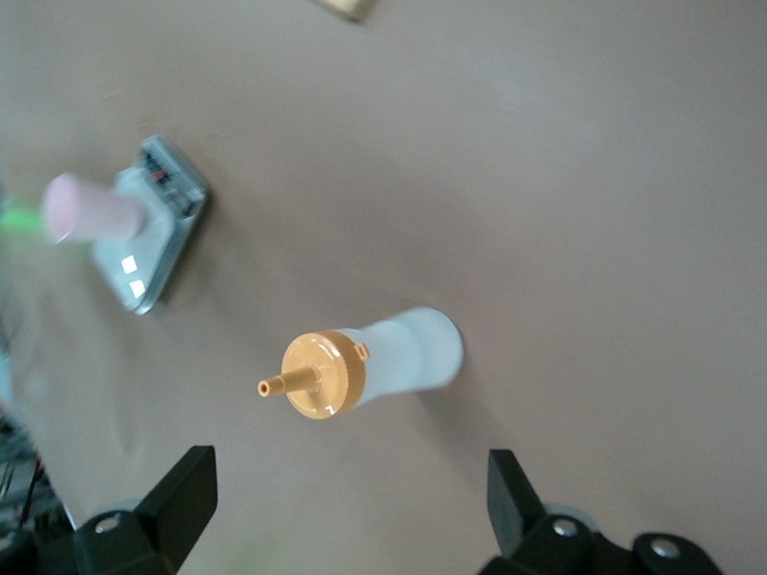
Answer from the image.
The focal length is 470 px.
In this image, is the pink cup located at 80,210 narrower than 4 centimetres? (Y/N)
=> N
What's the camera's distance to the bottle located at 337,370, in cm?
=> 26.9 centimetres
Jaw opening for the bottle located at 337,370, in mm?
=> 47 millimetres
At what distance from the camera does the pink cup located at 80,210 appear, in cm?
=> 52.0 centimetres
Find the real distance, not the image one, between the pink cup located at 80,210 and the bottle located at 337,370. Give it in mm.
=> 427 millimetres
